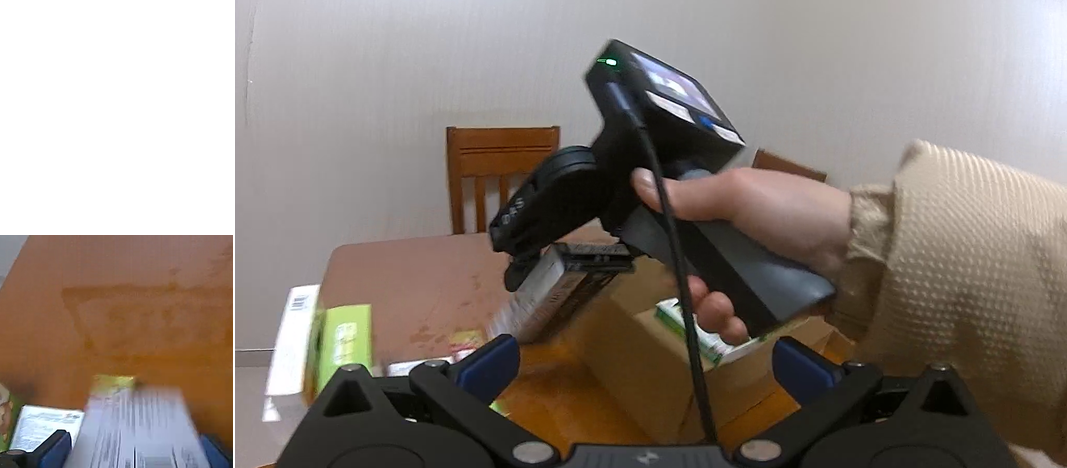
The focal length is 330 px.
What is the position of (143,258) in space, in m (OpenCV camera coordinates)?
(0.033, -0.115, 0.401)

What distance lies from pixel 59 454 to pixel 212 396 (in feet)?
0.65

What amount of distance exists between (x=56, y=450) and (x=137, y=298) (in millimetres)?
274

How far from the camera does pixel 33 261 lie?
0.45 m

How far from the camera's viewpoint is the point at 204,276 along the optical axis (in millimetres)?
363

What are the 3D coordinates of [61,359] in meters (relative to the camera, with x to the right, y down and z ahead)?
(-0.057, 0.009, 0.341)

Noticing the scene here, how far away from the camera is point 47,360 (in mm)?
344

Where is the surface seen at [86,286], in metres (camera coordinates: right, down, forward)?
(-0.036, -0.078, 0.394)

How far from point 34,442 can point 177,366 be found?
14.7 cm

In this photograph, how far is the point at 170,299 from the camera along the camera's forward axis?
353 millimetres

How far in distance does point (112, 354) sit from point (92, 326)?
0.150 feet

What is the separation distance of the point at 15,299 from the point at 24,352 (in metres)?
0.09

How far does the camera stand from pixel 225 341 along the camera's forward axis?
30.9cm

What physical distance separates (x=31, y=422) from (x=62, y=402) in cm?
3.8

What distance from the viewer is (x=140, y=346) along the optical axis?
1.075 feet

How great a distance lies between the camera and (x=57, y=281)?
413 millimetres

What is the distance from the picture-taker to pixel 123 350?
329 millimetres

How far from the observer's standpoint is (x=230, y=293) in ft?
1.12
